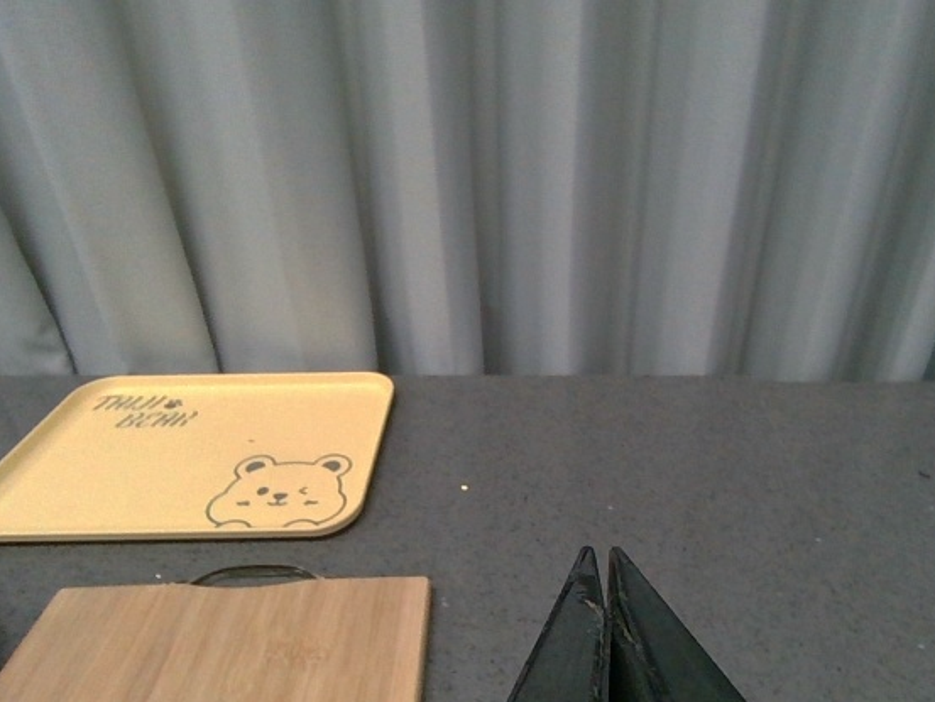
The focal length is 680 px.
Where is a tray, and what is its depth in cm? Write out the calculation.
Pixel: (142, 457)
Edge pixels: (2, 460), (376, 453)
Size in pixels = √((376 - 2)² + (460 - 453)²) = 374 px
Physical size ≈ 31.1 cm
Depth = focal length × physical size / size in pixels = 680 × 31.1 / 374 = 56.5 cm
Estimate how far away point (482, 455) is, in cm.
57.8
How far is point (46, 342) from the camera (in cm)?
67.7
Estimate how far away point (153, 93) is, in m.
0.566
